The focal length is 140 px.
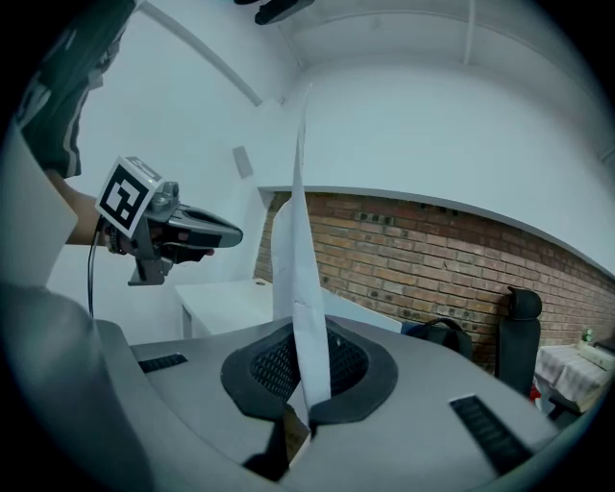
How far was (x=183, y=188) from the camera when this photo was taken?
2.005 ft

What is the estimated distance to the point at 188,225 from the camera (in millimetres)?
141

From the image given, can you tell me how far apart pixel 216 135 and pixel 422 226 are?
1.309 metres

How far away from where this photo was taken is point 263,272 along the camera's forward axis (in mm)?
1033

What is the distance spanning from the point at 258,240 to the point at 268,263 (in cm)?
20.3

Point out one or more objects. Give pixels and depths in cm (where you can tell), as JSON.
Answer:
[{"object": "sheet", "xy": [295, 241]}, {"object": "brick wall", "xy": [432, 259], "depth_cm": 60.0}]

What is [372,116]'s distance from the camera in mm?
663

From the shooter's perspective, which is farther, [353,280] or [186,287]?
[353,280]

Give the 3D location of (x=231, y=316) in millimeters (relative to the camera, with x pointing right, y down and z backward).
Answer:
(-295, 262, -455)

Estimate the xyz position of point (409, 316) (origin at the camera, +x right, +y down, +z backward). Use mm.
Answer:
(494, 365, -609)

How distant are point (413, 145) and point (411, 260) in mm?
593

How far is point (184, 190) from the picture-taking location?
622 mm

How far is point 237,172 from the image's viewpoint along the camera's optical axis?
2.810ft

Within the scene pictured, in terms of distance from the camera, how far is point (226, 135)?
73.0cm

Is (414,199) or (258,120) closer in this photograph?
(414,199)

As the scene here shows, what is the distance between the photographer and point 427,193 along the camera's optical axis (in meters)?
0.527

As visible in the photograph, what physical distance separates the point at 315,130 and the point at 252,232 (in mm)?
840

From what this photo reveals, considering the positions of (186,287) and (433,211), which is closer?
(186,287)
